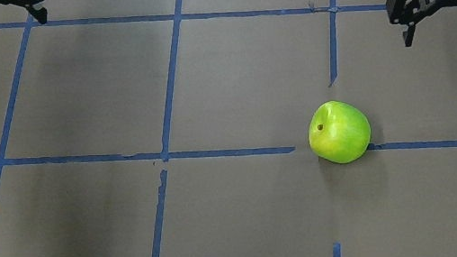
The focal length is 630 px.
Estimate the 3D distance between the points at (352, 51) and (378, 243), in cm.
29.8
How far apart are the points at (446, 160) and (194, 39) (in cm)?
43.0
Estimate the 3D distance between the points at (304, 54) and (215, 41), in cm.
14.4
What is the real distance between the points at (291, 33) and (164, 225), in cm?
35.0
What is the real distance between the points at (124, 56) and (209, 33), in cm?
13.4
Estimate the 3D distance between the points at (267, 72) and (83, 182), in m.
0.308
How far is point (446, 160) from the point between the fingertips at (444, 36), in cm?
18.5
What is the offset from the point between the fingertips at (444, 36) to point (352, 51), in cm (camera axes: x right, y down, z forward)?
-10.3, -1.3, 18.4
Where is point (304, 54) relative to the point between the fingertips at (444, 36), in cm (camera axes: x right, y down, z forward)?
-17.5, -0.9, 18.6
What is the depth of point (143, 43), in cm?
98.1
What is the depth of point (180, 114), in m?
0.918
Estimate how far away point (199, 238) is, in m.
0.838
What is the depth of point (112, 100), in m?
0.940
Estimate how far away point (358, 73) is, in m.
0.934
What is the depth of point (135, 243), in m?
0.842
